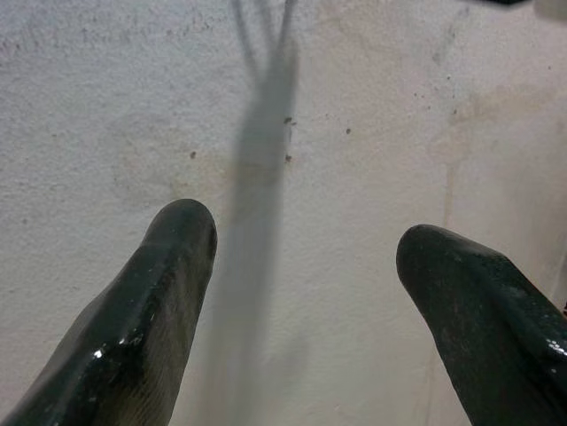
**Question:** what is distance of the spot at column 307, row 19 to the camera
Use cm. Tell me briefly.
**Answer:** Maybe 23.9 centimeters.

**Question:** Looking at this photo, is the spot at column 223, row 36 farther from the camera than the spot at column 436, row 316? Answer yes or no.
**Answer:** yes

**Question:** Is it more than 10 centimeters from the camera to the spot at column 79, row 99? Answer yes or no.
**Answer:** yes

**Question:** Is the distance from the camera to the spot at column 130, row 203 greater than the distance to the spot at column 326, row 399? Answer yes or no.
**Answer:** no

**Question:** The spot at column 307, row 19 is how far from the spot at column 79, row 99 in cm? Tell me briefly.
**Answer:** Straight line: 14.8 centimeters.

